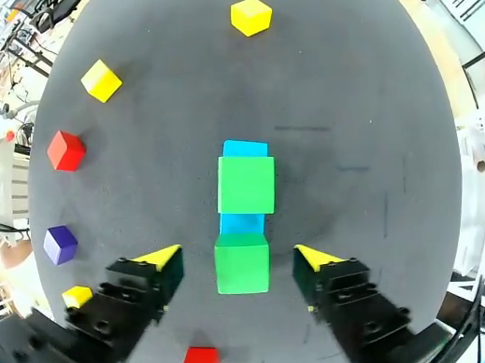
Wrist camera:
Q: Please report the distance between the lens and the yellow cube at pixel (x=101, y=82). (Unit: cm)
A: About 13.9 cm.
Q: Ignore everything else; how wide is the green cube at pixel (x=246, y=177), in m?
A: 0.029 m wide.
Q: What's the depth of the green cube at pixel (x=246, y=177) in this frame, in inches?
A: Somewhere near 4.1 in.
